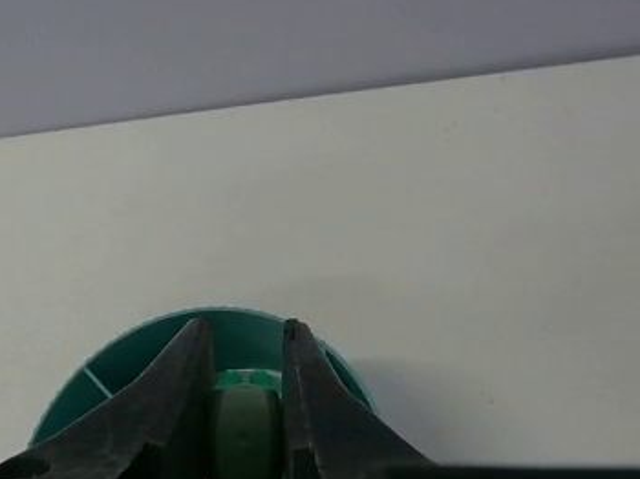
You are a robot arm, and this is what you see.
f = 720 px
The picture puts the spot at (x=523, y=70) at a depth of 454 mm.
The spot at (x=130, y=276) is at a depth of 425 mm.
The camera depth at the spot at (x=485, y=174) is 421 mm.
